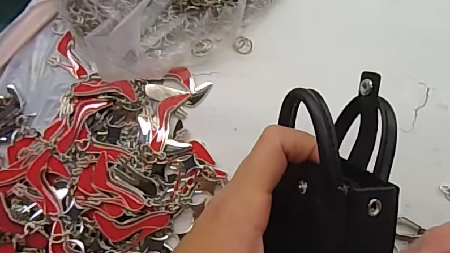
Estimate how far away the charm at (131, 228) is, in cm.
26.1
